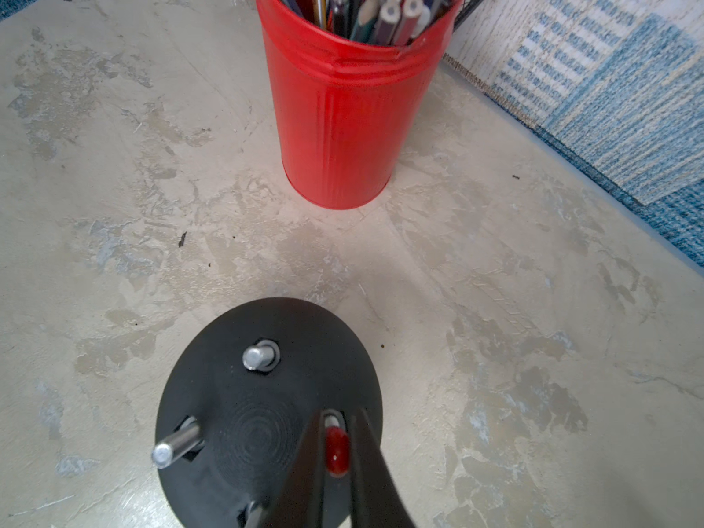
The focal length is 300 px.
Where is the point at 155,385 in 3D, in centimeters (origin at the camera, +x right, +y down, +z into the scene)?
(-14.8, 8.5, 21.7)

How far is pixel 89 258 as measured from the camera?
0.231m

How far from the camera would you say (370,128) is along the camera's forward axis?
17.7 centimetres

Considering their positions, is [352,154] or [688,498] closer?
[352,154]

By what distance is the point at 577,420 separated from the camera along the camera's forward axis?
25.2 centimetres

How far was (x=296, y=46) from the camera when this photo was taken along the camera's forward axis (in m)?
0.137

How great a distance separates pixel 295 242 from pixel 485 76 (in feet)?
0.905

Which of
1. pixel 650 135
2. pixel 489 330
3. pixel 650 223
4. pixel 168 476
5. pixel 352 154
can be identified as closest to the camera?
pixel 168 476

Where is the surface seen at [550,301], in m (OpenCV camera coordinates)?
(0.177, 0.031, 0.275)

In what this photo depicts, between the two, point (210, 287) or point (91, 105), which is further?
point (91, 105)

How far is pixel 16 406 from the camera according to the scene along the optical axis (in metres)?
0.201

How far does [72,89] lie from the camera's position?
0.264 m

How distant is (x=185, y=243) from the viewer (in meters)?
0.244

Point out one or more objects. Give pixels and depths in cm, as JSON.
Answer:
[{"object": "black dome", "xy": [258, 412], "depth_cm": 11.8}]

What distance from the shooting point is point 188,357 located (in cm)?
14.2

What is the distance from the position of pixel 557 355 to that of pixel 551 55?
0.258 m

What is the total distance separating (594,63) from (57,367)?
1.637ft

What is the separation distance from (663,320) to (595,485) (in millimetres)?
153
